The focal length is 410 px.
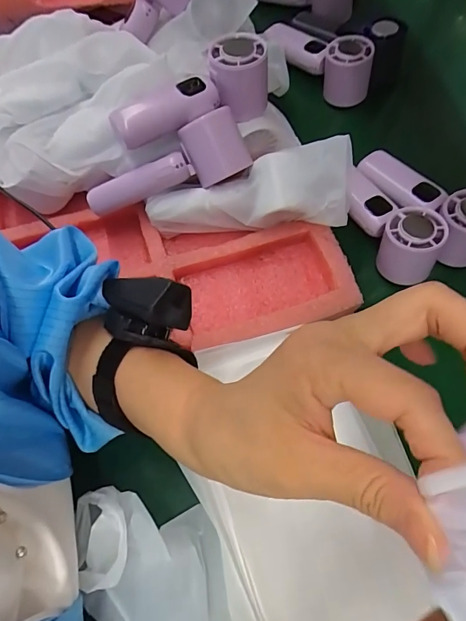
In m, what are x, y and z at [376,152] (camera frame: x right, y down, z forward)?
(0.153, -0.168, 0.434)

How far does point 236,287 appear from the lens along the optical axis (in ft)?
1.28

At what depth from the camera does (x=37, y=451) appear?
0.876ft

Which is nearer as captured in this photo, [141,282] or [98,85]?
[141,282]

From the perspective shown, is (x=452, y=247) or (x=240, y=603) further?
(x=452, y=247)

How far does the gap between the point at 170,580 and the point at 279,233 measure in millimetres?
300

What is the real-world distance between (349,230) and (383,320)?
0.26 m

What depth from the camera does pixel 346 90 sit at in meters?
0.46

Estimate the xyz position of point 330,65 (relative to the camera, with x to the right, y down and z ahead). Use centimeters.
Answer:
(10.7, -27.1, 44.8)

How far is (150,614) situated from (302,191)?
13.61 inches

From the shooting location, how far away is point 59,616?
236 mm

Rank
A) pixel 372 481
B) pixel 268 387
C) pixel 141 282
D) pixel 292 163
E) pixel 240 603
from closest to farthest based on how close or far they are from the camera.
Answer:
pixel 372 481 → pixel 268 387 → pixel 141 282 → pixel 240 603 → pixel 292 163

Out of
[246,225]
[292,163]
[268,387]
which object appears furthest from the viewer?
[246,225]

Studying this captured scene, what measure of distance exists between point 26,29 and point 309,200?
0.30 metres

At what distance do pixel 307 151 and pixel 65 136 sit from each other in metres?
0.22

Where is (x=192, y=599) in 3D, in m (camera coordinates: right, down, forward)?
(-0.029, 0.202, 0.285)

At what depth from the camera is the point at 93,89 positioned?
0.38 meters

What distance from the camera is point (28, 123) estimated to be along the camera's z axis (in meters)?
0.38

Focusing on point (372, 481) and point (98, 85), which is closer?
point (372, 481)

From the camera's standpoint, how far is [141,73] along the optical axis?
34.6cm

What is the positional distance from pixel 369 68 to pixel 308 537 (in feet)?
1.53

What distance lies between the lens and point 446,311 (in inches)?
5.96

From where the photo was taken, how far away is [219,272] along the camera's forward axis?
399mm
